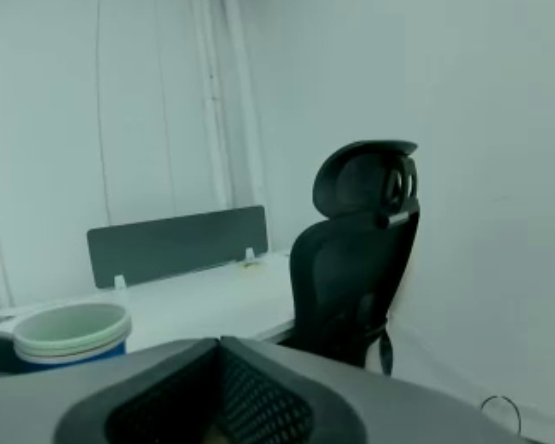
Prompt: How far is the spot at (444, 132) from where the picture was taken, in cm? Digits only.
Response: 83.1

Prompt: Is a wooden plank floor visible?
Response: No.

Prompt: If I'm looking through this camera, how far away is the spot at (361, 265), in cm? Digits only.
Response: 65.9

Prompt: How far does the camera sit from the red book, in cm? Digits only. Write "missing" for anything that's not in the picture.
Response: missing

